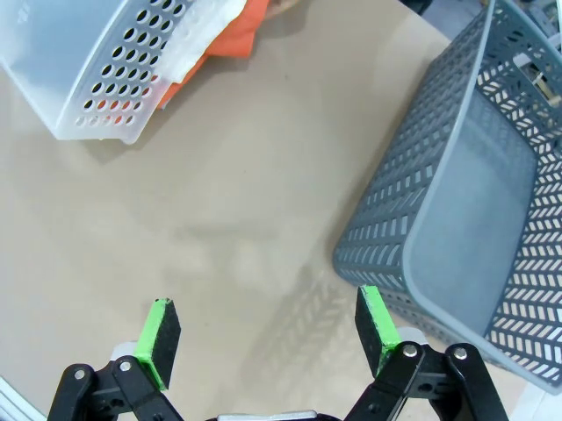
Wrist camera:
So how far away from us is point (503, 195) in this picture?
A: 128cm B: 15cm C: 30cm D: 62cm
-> C
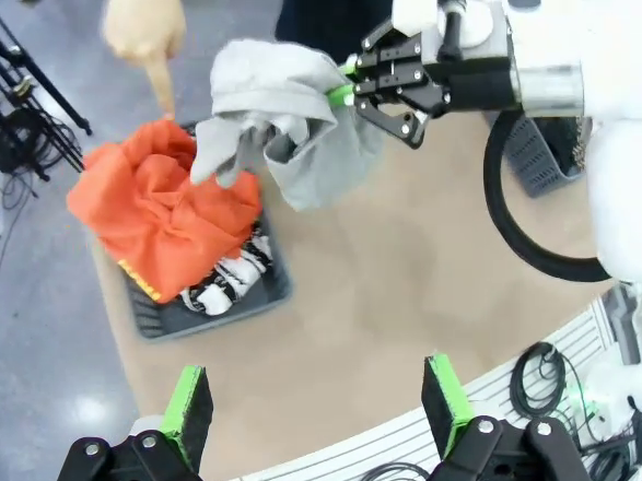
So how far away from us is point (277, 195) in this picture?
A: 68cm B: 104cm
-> A
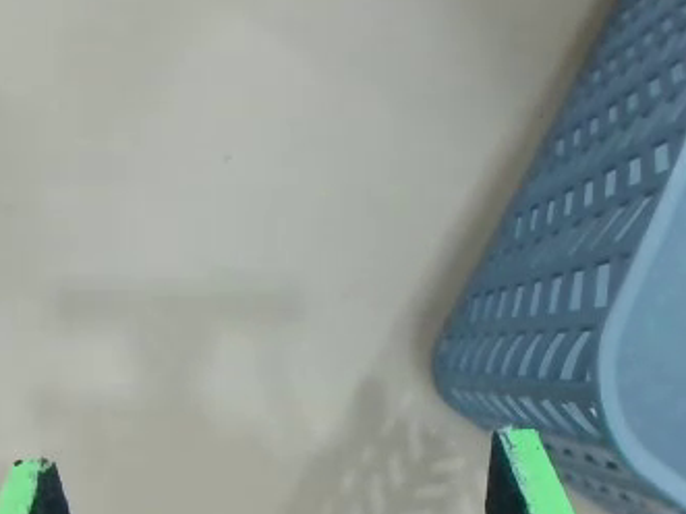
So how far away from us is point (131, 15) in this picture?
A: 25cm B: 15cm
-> A
